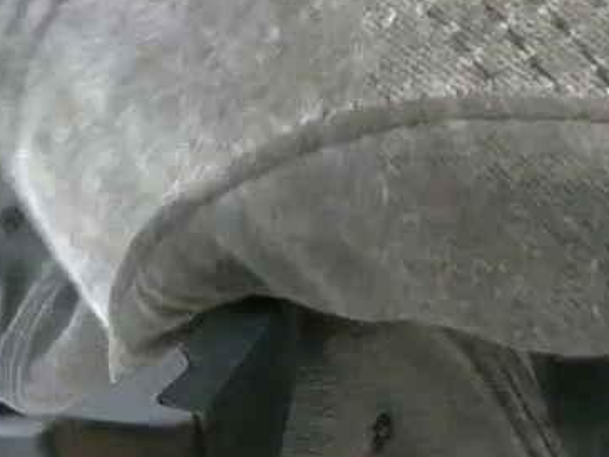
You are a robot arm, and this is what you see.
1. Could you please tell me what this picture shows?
It shows a close view of soft grey material with a curved, piped seam and a textured area at the upper right, with dark, hard-edged parts at the lower left.
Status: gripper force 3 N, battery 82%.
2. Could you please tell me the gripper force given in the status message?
It is 3 N.
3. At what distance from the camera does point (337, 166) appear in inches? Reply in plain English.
The range from the camera to point (337, 166) is 2.8 inches.
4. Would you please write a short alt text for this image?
Close-up of grey fabric with a curved raised seam above a dark, angular part.
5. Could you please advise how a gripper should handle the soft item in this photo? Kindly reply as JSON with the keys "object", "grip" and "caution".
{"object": "grey fabric item with a raised seam", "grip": "pinch a fold or the edge gently and lift slowly", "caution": "avoid snagging or pulling hard on the stitching"}
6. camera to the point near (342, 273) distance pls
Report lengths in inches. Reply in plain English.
The depth at the point near (342, 273) is 3.0 inches.
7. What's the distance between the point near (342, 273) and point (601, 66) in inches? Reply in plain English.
The actual distance between the point near (342, 273) and point (601, 66) is close to 1.7 inches.
